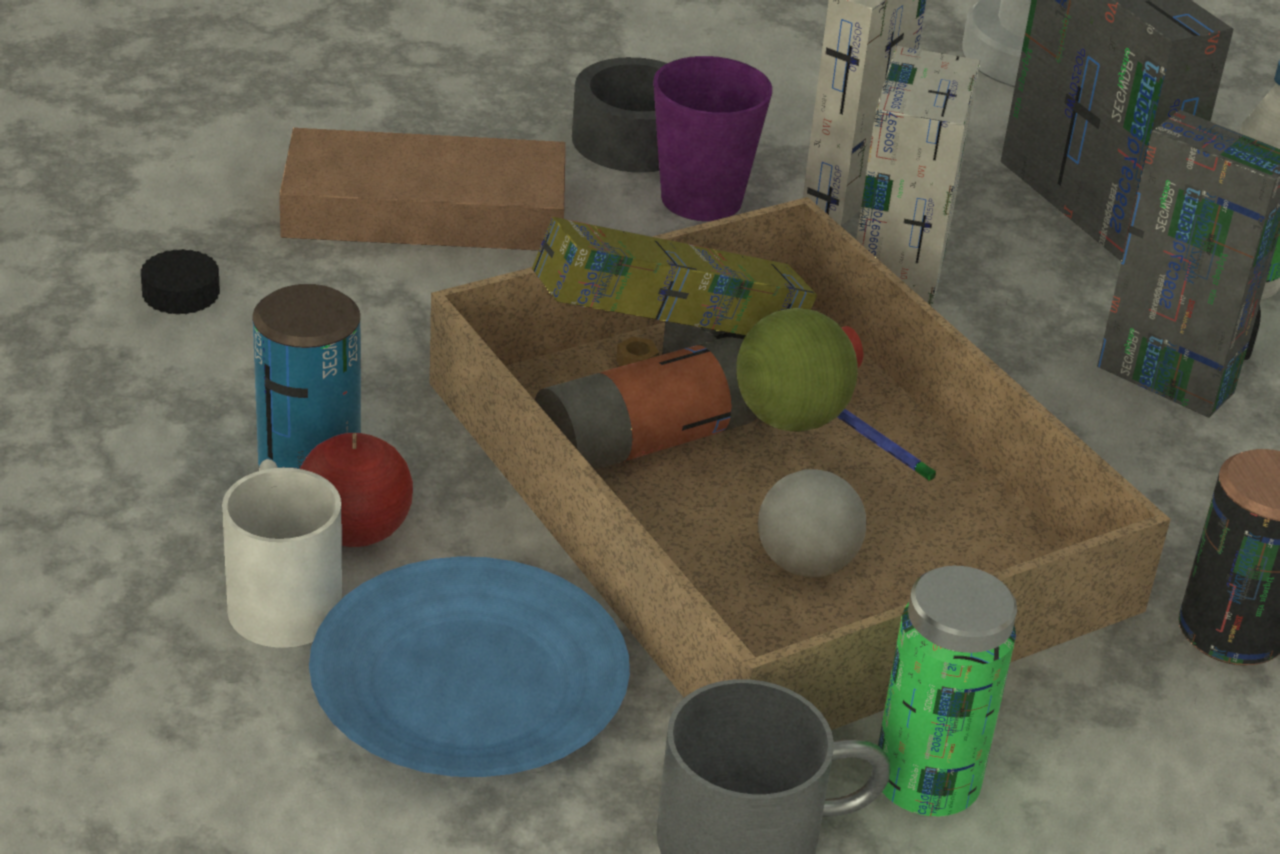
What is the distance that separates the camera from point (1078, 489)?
1.452 metres

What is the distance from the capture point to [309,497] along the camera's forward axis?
1.366m

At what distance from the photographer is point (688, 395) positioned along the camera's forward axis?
149.3 cm

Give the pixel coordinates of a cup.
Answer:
(708,141)

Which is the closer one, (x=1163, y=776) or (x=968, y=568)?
(x=968, y=568)

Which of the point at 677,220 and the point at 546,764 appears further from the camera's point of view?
the point at 677,220

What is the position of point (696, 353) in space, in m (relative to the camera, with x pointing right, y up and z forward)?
(0.037, 0.048, 1.513)

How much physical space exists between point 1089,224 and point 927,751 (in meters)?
0.656

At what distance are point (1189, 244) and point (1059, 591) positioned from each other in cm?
30.6

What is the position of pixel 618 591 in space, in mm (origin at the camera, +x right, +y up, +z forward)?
(-13, -99, 1387)

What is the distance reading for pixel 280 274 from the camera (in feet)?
5.460

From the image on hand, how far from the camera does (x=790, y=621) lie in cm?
140.0

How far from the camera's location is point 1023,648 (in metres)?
1.387

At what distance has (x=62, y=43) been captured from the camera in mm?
1912

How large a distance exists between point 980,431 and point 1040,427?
67 millimetres

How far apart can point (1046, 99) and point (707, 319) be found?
42.9 centimetres

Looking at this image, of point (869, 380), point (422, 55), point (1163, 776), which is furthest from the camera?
point (422, 55)

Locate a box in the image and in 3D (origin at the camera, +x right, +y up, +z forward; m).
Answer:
[1106, 100], at (0.349, 0.245, 1.725)

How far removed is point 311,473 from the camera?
135.7 cm
